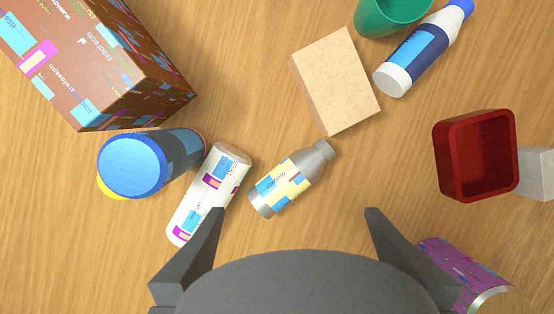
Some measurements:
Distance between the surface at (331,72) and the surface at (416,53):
100mm
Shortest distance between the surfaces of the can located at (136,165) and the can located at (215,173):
6mm
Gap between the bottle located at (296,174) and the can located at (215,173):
12mm
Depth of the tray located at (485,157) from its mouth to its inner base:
22mm
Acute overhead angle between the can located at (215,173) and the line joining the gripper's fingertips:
58 deg
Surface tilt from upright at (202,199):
83 deg
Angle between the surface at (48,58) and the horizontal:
0 deg
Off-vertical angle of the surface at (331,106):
90 deg
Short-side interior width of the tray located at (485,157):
74mm
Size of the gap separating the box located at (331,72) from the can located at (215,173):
98mm
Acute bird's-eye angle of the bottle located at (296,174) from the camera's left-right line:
40 deg
